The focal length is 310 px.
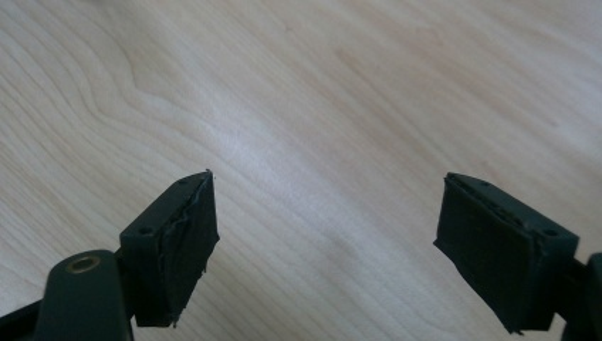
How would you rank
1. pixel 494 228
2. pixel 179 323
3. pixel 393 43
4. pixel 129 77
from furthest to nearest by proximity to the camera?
pixel 393 43 → pixel 129 77 → pixel 179 323 → pixel 494 228

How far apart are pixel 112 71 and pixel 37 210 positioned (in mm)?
89

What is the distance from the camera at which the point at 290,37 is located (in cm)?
20.4

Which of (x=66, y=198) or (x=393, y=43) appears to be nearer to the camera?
(x=66, y=198)

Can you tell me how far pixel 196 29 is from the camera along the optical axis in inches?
7.87

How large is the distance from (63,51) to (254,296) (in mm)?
186

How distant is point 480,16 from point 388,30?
0.242 ft

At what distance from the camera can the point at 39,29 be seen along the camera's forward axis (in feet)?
0.624

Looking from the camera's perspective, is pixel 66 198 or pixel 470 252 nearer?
pixel 470 252

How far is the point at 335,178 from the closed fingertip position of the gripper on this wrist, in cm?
6.8

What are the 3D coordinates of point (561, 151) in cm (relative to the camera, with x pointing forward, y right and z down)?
(19.9, 17.0, -1.3)

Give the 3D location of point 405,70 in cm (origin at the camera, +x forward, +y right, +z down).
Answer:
(20.5, 7.1, -6.7)

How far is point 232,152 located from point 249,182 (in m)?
0.021

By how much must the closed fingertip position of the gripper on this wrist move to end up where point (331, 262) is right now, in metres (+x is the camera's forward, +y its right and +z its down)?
(0.054, 0.008, 0.041)

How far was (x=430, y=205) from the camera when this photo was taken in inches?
7.10

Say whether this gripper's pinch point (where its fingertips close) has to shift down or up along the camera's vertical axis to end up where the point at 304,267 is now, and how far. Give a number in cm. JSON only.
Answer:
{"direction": "down", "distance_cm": 4.3}

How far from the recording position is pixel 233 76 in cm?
19.3

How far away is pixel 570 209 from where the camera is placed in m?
0.188

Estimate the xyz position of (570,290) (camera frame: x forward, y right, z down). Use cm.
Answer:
(6.5, 5.7, 2.5)

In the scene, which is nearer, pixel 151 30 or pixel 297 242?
pixel 297 242

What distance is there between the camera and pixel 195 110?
184mm

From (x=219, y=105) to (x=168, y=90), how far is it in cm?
3.3

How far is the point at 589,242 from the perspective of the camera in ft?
0.601

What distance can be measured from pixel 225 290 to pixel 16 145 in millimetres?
140

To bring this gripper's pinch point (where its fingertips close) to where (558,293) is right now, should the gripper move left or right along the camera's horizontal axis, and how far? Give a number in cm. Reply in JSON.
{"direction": "right", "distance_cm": 4.8}

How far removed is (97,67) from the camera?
0.610 ft

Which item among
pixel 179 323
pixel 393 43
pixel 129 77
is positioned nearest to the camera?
pixel 179 323
